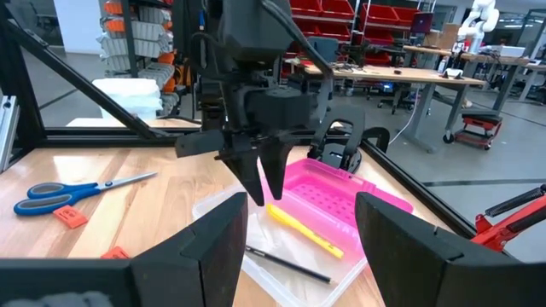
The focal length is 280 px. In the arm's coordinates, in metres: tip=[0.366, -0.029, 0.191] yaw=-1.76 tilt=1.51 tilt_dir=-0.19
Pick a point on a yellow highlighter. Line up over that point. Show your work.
Yellow highlighter: at (275, 211)
Going straight down, the gripper lands: below the picture
Offset right in the picture ≈ 0.003 m
Offset up in the picture ≈ 0.245 m
Picture right, in the arm's axes = (cos(yaw), sin(yaw)) = (cos(-1.76), sin(-1.76)) = (-0.188, -0.982)
Picture up, in the arm's axes = (-sin(yaw), cos(yaw)) = (0.982, -0.188)
Move = offset right × picture right + offset up × picture up = 0.003 × (-0.188, -0.982) + 0.245 × (0.982, -0.188) = (0.240, -0.049) m
Target = tip + move = (0.366, -0.029) + (0.240, -0.049) = (0.606, -0.078) m
Distance to move = √(0.240² + (-0.049)²) = 0.245 m
Already lined up (within 0.02 m)? 0.245 ≥ 0.02, so no
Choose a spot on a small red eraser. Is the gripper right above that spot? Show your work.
Small red eraser: at (66, 213)
Going straight down, the gripper lands: below the picture
Offset right in the picture ≈ -0.289 m
Offset up in the picture ≈ 0.222 m
Picture right, in the arm's axes = (cos(yaw), sin(yaw)) = (cos(-1.76), sin(-1.76)) = (-0.188, -0.982)
Picture up, in the arm's axes = (-sin(yaw), cos(yaw)) = (0.982, -0.188)
Move = offset right × picture right + offset up × picture up = -0.289 × (-0.188, -0.982) + 0.222 × (0.982, -0.188) = (0.272, 0.242) m
Target = tip + move = (0.366, -0.029) + (0.272, 0.242) = (0.638, 0.213) m
Distance to move = √(0.272² + 0.242²) = 0.364 m
Lined up (within 0.02 m)? 0.364 ≥ 0.02, so no
